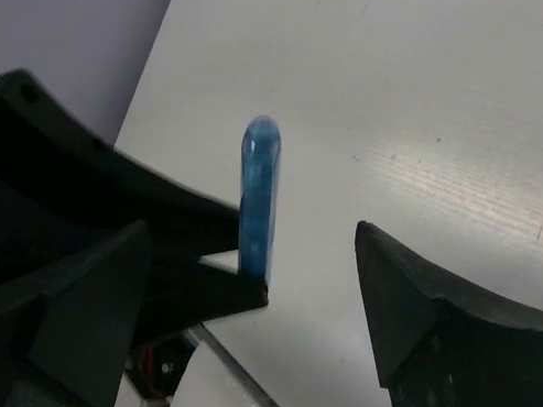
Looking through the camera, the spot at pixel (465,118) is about 33.6 cm away.
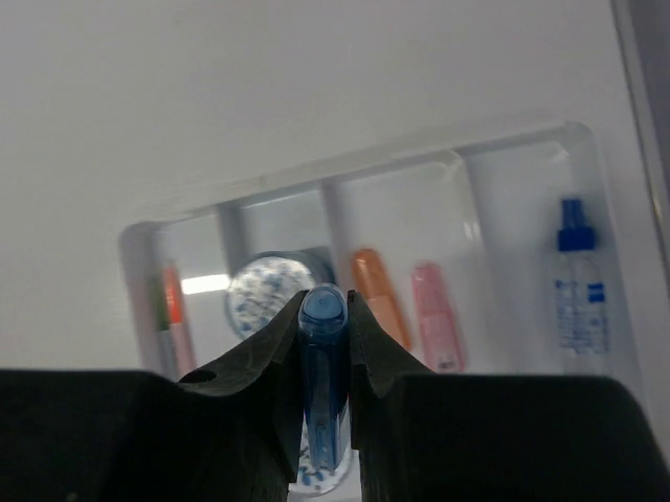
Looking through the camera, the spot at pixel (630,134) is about 30.3 cm away.
